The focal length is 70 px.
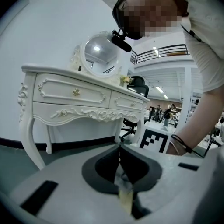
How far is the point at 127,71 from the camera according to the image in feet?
3.083

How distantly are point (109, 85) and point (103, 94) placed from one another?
0.209ft

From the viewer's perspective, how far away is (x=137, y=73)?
118.46 inches

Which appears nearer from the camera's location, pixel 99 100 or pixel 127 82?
pixel 99 100

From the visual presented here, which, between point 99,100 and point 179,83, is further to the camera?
point 179,83

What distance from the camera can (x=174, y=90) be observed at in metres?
3.342

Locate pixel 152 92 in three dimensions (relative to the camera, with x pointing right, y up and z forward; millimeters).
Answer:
(3230, 1653, 4648)

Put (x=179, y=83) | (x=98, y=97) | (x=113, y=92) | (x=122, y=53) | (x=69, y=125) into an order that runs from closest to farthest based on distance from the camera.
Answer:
1. (x=98, y=97)
2. (x=113, y=92)
3. (x=69, y=125)
4. (x=122, y=53)
5. (x=179, y=83)

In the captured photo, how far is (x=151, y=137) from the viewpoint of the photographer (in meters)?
0.118

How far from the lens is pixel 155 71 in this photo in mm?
2274

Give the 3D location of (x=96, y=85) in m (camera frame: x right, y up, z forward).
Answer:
(-0.085, 0.144, 0.348)

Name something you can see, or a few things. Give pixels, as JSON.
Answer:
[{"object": "round mirror", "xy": [99, 50]}]

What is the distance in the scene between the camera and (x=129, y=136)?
1.343 m

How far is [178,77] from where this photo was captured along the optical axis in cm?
194.9

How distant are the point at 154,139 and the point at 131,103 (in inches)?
16.93

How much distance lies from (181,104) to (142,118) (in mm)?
6454

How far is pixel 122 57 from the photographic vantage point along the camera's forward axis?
816 mm

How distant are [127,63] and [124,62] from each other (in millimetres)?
88
